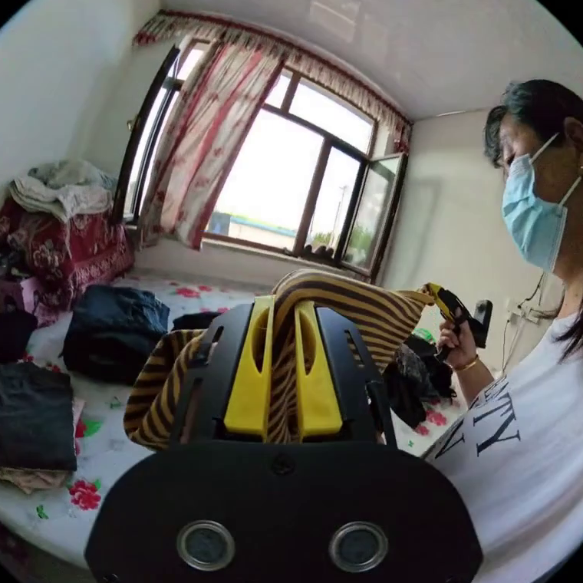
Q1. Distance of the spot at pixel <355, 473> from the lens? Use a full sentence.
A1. In this image, the depth of the spot at pixel <355, 473> is roughly 0.04 meters.

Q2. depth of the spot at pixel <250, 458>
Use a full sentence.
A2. The image puts the spot at pixel <250, 458> at a depth of 0.05 meters.

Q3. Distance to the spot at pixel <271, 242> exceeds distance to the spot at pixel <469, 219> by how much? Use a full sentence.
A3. The additional distance from the camera to the spot at pixel <271, 242>, beyond the spot at pixel <469, 219>, is 1.04 meters.

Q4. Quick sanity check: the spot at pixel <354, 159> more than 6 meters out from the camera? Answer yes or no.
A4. no

